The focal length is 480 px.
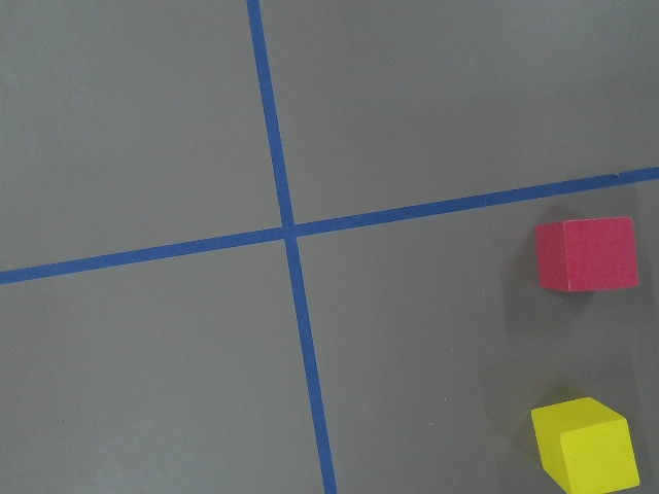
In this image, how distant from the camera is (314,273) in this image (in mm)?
383

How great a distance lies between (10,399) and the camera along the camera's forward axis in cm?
38.7

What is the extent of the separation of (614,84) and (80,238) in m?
0.444

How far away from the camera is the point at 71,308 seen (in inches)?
15.16

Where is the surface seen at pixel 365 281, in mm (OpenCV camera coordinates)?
(28, 26, 383)

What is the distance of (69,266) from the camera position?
1.262 ft

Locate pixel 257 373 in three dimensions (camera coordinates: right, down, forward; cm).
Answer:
(-5.8, 10.0, 38.4)

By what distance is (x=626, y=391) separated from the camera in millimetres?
383

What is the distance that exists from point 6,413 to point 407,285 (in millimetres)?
341

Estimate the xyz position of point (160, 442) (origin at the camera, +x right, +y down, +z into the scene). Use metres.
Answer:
(-0.137, 0.156, 0.386)

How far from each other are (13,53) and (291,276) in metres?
0.288

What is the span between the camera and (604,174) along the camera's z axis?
1.248 ft

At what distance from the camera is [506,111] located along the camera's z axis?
38.1 cm

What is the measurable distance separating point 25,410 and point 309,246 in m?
0.267

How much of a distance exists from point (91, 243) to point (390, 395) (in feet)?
0.887

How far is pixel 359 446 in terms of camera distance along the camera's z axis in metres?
0.385

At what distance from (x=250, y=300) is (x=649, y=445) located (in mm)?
342

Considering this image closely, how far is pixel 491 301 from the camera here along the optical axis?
0.382m
